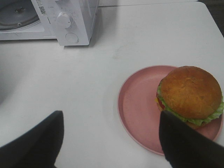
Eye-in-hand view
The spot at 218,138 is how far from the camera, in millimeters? Roughly 338 millimeters from the viewpoint.
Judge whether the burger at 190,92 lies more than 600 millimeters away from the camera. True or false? False.
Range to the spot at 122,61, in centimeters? 48.9 centimeters, roughly.
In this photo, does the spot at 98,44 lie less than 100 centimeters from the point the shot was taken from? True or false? True.
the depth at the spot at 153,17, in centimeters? Close to 61.8 centimeters.
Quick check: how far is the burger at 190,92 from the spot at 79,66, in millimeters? approx 304 millimeters
